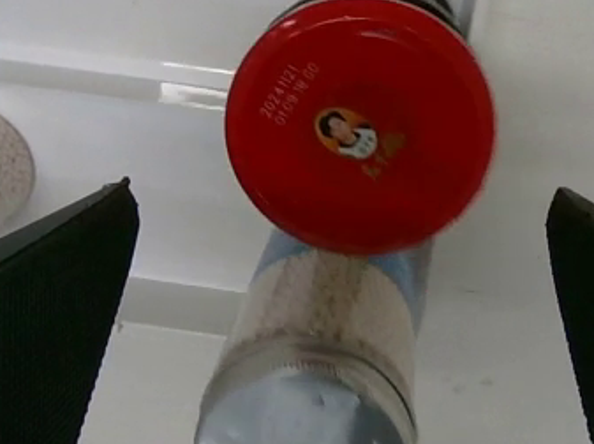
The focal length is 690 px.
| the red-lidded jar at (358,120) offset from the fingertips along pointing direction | 23 mm. |
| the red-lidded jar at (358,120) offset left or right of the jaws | Right by 4 mm. |
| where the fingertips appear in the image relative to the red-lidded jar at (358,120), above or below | Below. |
